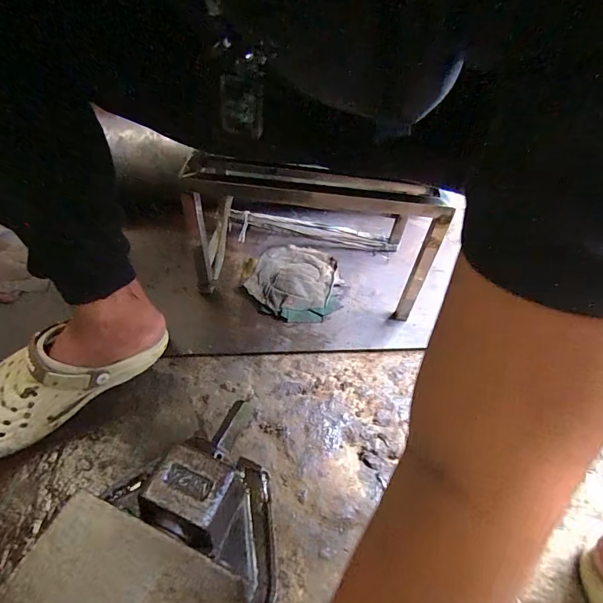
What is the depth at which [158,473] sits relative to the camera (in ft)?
1.15

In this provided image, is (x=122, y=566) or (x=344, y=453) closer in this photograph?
(x=122, y=566)

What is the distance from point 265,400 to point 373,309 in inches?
9.66

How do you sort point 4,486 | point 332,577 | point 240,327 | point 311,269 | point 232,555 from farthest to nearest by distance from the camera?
1. point 311,269
2. point 240,327
3. point 4,486
4. point 332,577
5. point 232,555

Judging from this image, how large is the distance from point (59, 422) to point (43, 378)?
0.07 meters

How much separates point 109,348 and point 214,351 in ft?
0.50

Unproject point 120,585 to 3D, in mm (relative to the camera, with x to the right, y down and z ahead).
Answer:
(-139, 218, 299)

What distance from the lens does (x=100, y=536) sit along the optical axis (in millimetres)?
319

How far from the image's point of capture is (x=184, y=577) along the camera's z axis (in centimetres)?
30.4

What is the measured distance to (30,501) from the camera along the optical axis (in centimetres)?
44.0

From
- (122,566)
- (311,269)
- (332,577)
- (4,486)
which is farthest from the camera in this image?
(311,269)

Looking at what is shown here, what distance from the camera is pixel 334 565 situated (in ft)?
1.36

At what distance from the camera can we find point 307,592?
399 millimetres

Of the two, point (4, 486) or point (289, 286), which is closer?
point (4, 486)

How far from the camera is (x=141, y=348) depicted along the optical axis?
516mm

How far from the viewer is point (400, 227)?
2.394 feet

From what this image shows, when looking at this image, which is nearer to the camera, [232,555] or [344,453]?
[232,555]

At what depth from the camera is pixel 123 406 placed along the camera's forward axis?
520mm

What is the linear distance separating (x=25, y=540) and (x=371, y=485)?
386 millimetres

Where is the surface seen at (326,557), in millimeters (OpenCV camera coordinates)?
(27, 277, 420)

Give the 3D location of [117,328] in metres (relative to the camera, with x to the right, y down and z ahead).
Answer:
(-0.226, 0.033, 0.476)

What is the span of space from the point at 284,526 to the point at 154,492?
17.5 cm

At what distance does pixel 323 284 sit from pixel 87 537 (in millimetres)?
477
